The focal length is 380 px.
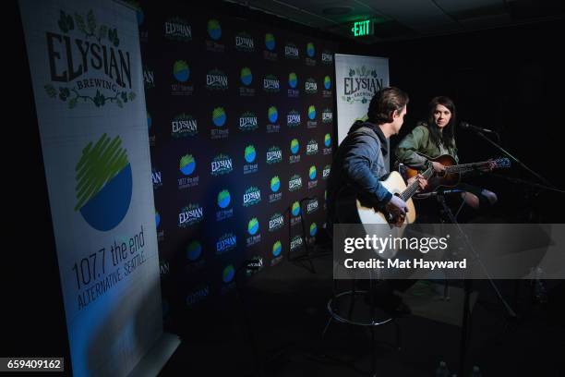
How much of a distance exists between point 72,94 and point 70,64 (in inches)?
5.3

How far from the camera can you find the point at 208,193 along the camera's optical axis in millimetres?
3271

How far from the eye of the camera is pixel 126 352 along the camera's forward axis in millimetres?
2248

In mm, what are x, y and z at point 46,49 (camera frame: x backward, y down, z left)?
(-1591, -580, 985)

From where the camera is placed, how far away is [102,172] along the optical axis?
1.94m

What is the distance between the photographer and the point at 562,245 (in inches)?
155

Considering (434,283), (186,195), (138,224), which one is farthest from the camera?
(434,283)

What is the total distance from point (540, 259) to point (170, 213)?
11.8ft

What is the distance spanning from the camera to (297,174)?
454 centimetres

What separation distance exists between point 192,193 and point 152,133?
0.61 metres

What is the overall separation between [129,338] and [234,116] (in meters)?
2.04

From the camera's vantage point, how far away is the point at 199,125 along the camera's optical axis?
3115mm

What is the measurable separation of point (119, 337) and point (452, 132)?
11.0 feet

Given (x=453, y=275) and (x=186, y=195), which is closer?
(x=186, y=195)

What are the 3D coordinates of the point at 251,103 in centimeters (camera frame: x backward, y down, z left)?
(-371, -83, 30)

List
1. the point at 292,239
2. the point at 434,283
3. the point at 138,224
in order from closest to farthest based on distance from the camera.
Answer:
the point at 138,224 < the point at 434,283 < the point at 292,239

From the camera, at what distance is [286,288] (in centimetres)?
369

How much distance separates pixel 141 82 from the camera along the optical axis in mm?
2332

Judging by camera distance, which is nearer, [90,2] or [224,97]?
[90,2]

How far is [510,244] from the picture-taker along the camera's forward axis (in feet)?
14.5

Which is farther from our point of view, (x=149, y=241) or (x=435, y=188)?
(x=435, y=188)

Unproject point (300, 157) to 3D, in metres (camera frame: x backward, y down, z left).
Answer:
(-4.57, -0.37, -0.22)

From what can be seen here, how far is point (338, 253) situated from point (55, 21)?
2.06m
